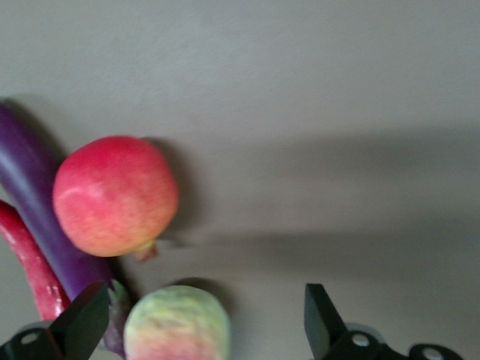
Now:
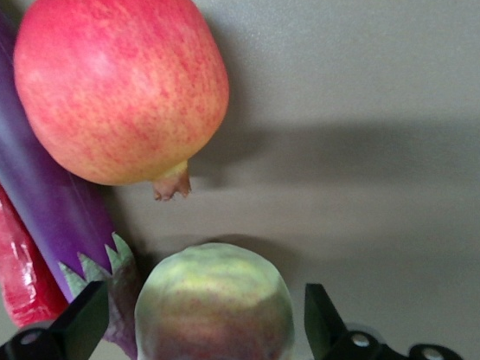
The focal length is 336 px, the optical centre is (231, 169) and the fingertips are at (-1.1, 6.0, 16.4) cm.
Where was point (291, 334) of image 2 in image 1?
[223, 345]
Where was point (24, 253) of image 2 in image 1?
[55, 293]
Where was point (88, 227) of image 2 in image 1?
[96, 276]
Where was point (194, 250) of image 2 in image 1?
[162, 291]
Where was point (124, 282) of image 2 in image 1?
[121, 312]
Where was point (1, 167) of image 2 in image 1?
[43, 242]
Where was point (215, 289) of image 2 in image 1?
[171, 318]
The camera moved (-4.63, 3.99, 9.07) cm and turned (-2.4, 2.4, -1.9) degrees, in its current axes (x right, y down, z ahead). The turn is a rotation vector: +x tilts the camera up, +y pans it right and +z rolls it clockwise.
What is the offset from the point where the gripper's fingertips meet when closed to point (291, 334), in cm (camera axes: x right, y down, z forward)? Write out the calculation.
Match in image 1: (223, 345)
Lens distortion: small
Without the rotation = (223, 345) rotated by (2.4, -2.4, 1.9) degrees = (204, 327)
Parallax in x = 204 - 291 = -87 px
Pixels from centre = 204 - 231 = -27 px
Depth = (focal length * move right - pixels from centre * move ahead) / parallax = (336 * (-4.63) - (-27) * 9.07) / (-87) = (-1555.68 - (-244.89)) / (-87) = -1310.79 / (-87) = 15.1 cm
Right of the camera = (x - centre x) * depth / focal length = (291 - 231) * 15.1 / 336 = 2.7 cm
Down from the camera = (y - centre y) * depth / focal length = (334 - 169) * 15.1 / 336 = 7.4 cm
Offset = (right, down, depth) - fingertips = (2.7, 7.4, 15.1) - (-1.1, 6.0, 16.4) = (3.8, 1.4, -1.3) cm
Would the fingertips close on that exact spot? maybe
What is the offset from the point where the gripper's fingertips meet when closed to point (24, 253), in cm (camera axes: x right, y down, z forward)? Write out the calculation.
Match in image 1: (55, 293)
Lens distortion: small
Without the rotation = (55, 293) rotated by (2.4, -2.4, 1.9) degrees = (35, 274)
Parallax in y = 274 - 253 = 21 px
Pixels from centre = 274 - 169 = 105 px
Depth = (focal length * move down - pixels from centre * move ahead) / parallax = (336 * 3.99 - 105 * 9.07) / 21 = (1340.64 - 952.35) / 21 = 388.29 / 21 = 18.5 cm
Right of the camera = (x - centre x) * depth / focal length = (24 - 231) * 18.5 / 336 = -11.4 cm
Down from the camera = (y - centre y) * depth / focal length = (253 - 169) * 18.5 / 336 = 4.6 cm
Offset = (right, down, depth) - fingertips = (-11.4, 4.6, 18.5) - (-1.1, 6.0, 16.4) = (-10.3, -1.4, 2.1) cm
Would the fingertips close on that exact spot? no
